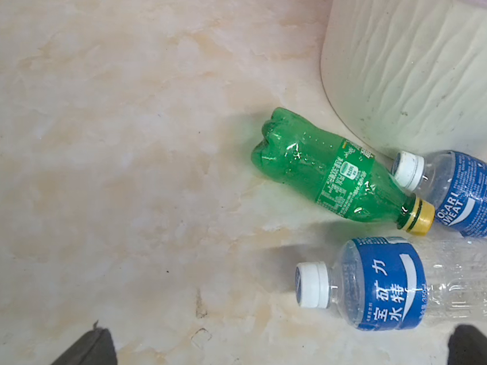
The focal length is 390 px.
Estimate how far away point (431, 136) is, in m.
0.343
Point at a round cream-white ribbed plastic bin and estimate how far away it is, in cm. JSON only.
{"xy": [441, 70], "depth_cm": 28.0}
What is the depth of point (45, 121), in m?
0.365
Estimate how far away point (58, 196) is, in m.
0.332
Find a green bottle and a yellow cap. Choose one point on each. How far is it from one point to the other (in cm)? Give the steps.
Green bottle: at (303, 156), depth ~ 32.4 cm
Yellow cap: at (418, 226), depth ~ 32.0 cm
Difference across the image ~ 10.9 cm
Depth difference = 32.4 - 32.0 = 0.4 cm
Total distance = sqrt(difference across the image**2 + depth difference**2) = sqrt(10.9**2 + 0.4**2) = 10.9 cm
